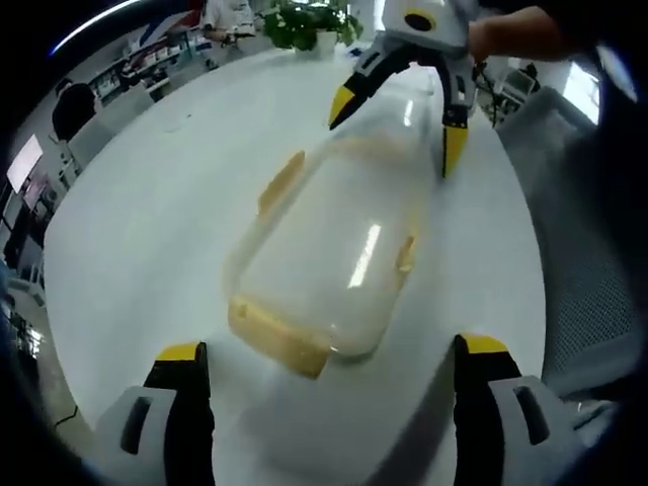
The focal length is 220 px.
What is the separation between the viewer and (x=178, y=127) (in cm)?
29.6

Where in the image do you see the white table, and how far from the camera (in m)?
[152, 213], 0.174 m

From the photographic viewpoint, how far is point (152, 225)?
6.49 inches

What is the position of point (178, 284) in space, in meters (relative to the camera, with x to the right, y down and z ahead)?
(-0.117, 0.032, 0.133)

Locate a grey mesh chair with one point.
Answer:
[587, 253]

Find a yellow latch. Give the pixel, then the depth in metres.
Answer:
(275, 339), 0.115 metres

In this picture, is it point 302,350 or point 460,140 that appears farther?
point 460,140

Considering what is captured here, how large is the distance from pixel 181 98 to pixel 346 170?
0.696m

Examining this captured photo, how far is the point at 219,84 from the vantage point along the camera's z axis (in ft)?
1.497

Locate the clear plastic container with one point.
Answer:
[324,248]

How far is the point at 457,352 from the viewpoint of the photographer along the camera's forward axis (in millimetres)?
86

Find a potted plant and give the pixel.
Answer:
(304,20)

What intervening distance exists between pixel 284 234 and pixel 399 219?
88mm

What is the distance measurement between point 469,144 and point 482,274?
0.208 meters

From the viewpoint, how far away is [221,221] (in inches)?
6.44

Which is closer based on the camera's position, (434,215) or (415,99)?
(434,215)

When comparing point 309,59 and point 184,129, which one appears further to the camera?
point 309,59

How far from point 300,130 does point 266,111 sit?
0.097m

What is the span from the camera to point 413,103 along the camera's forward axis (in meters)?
0.299

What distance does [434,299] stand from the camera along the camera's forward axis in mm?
127

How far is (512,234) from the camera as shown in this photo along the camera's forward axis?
15.3 centimetres

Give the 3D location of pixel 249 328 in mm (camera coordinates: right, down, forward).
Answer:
(-50, 53, 118)
